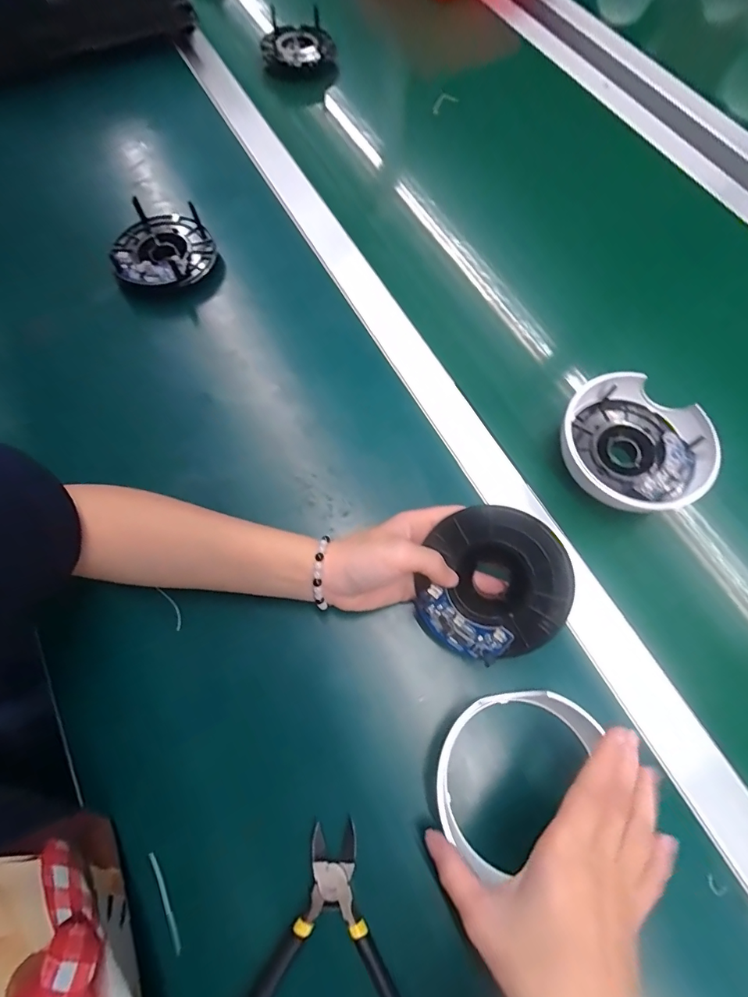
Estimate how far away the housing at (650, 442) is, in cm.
36.9
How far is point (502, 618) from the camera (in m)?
0.30
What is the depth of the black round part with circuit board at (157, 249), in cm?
45.3
